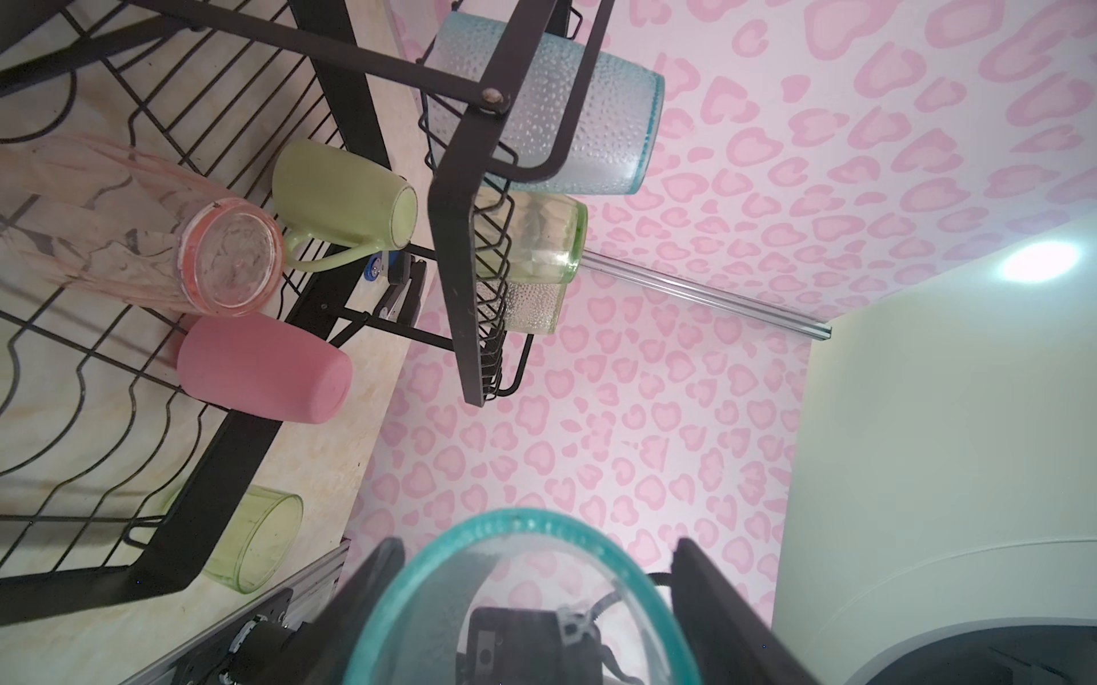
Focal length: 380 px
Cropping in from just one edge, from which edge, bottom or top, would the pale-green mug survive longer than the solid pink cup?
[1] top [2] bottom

2

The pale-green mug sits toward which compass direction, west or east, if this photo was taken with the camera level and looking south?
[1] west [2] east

2

